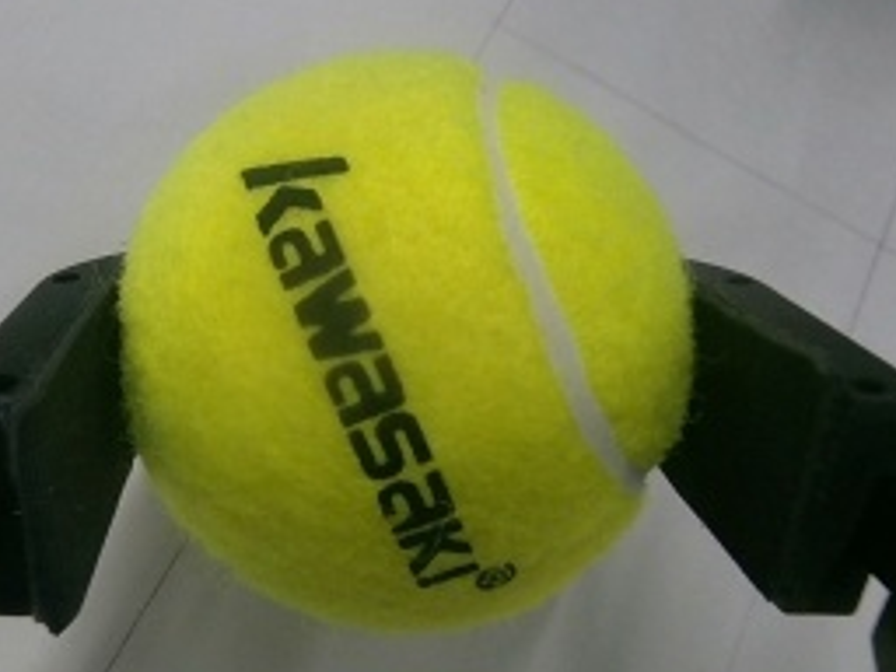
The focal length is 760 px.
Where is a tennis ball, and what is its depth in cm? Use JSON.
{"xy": [407, 337], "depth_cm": 7.4}
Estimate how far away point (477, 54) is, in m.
0.155
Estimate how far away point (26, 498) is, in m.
0.075
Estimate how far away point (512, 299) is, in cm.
7.4
